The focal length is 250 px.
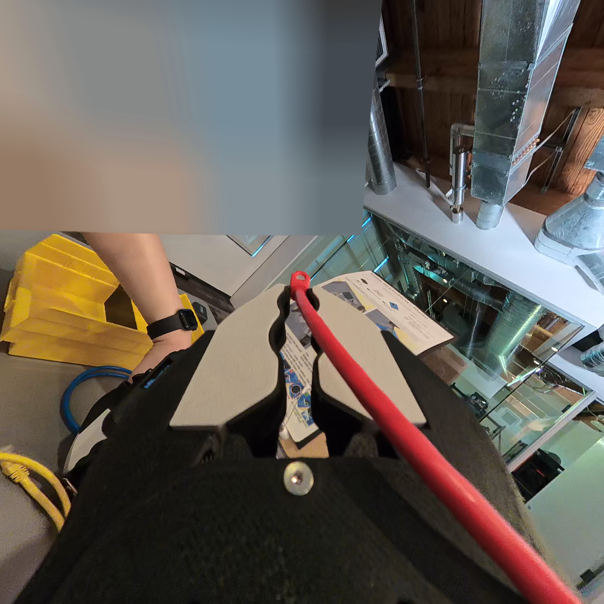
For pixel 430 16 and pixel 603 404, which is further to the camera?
pixel 603 404

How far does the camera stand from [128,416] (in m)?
0.067

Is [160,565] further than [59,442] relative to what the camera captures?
No

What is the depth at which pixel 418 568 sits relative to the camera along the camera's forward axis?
0.040 metres

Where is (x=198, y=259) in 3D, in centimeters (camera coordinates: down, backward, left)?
(-55.3, -331.3, 135.5)

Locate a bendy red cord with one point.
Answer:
(359, 369)

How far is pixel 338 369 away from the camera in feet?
0.241

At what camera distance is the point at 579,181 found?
2.329 metres

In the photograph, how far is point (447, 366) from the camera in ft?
16.224

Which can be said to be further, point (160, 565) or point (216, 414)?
point (216, 414)

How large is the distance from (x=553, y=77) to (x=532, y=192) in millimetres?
1428

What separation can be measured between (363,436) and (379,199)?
389.5 centimetres

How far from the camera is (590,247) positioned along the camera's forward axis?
199.1cm

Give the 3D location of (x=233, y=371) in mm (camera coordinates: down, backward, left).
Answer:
(22, -79, 21)

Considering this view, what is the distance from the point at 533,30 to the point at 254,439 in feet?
7.076

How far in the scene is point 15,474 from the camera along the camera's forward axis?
0.256m

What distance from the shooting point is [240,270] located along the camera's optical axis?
3.805 m

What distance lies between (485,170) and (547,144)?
2.315 feet
